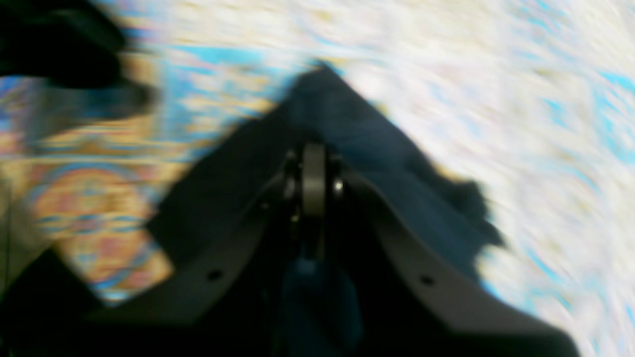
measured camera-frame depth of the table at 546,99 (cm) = 23.5
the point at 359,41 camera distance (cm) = 22.2
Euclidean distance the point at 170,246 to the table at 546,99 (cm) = 32.6
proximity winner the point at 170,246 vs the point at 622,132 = point at 170,246
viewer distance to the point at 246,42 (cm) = 21.1
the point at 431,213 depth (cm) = 19.5
